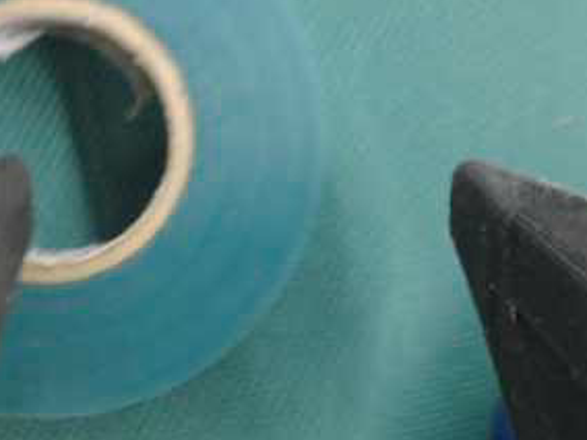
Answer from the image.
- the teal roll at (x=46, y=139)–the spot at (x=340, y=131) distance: 41 millimeters
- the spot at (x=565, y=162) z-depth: 187 millimeters
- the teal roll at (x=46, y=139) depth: 180 millimeters
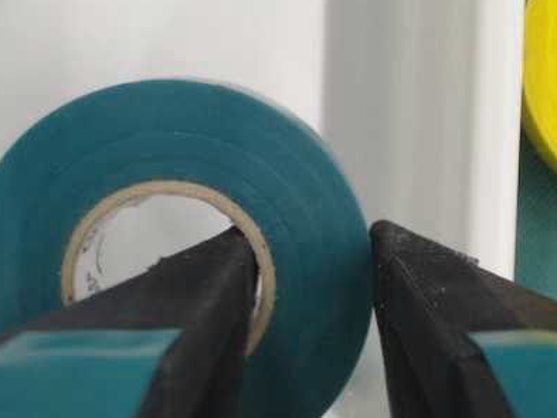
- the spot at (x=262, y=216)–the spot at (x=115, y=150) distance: 23 millimeters
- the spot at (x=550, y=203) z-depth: 206 millimeters
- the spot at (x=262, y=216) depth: 132 millimeters
